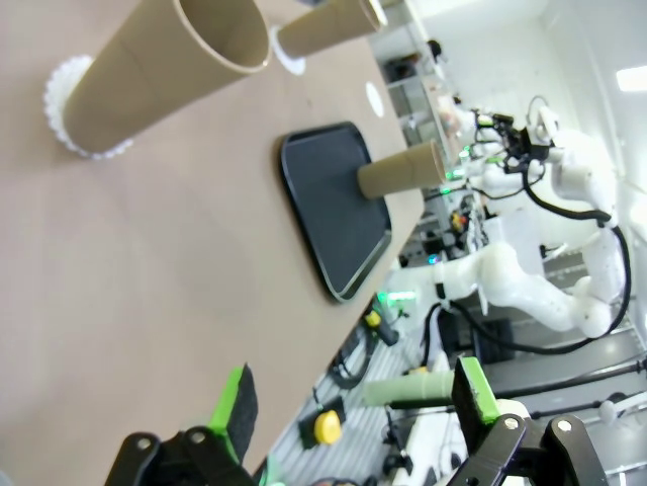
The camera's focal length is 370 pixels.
Of the two, pixel (243, 46) and pixel (119, 241), the farther is pixel (119, 241).
In this image, the depth of pixel (216, 147) is roughly 38.5 centimetres.
Pixel (268, 232) appears at a camera distance of 43.7 centimetres.
The estimated depth of pixel (304, 193) from the camera is 52.2 centimetres.
